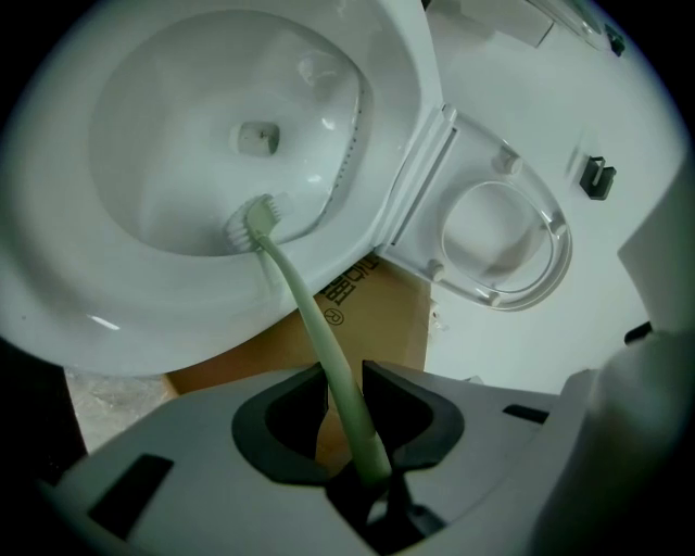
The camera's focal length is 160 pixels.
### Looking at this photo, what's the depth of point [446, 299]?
63.1 cm.

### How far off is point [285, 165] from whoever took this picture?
28.8 cm.

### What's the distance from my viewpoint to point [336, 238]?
30.4 cm.

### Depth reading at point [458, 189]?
28.5 cm.

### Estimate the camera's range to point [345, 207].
32.1 cm.

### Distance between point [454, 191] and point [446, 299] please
47.4 cm.

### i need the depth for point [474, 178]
26.1 cm.

